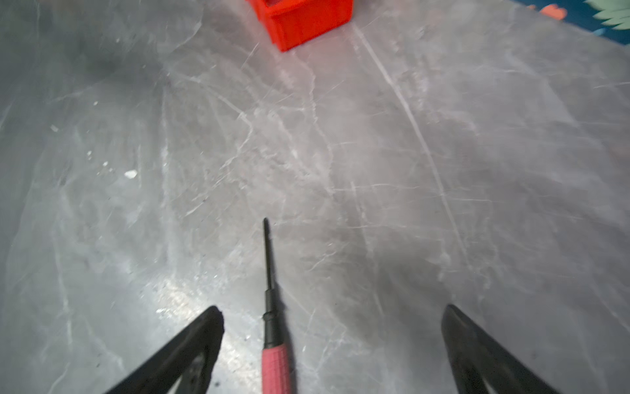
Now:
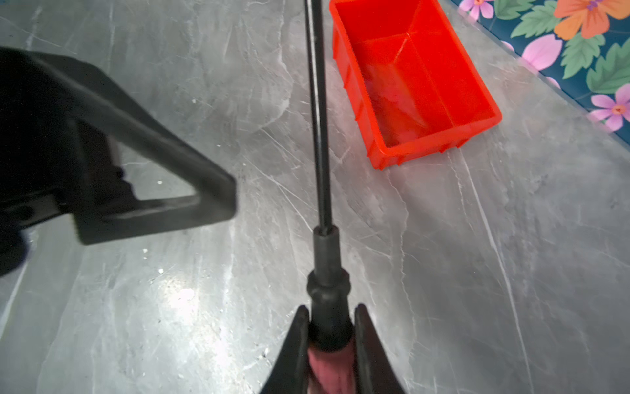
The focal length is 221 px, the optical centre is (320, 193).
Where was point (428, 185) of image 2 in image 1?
[328, 53]
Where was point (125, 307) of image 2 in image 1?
[77, 195]
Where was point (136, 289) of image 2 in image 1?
[85, 181]
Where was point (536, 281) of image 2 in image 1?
[429, 98]
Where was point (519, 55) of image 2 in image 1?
out of view
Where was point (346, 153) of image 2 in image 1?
[256, 47]
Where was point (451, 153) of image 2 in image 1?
[346, 27]
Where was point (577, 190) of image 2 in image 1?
[456, 30]
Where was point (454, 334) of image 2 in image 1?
[364, 149]
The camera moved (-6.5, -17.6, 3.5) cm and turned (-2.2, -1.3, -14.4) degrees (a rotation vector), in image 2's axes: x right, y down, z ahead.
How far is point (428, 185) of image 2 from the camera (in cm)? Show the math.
In image 1: (328, 53)
Lens distortion: small, but non-square pixels can throw off triangulation
Estimated depth ≈ 26.7 cm
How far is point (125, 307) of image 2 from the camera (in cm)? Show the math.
In image 1: (77, 195)
Lens distortion: small, but non-square pixels can throw off triangulation
Estimated depth ≈ 21.3 cm
